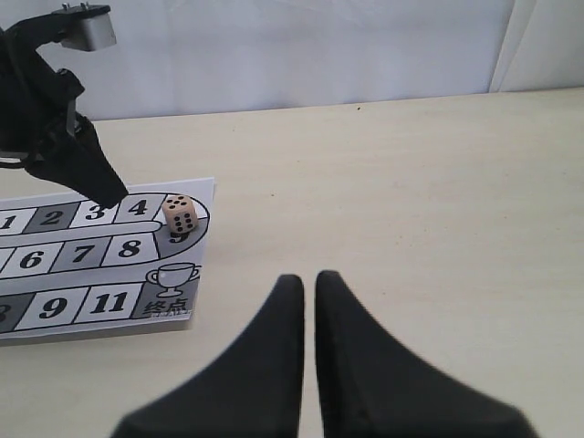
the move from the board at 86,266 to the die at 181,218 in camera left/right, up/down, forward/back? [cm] 8.2 cm right, then 4.3 cm up, then 1.9 cm forward
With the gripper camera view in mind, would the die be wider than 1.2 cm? yep
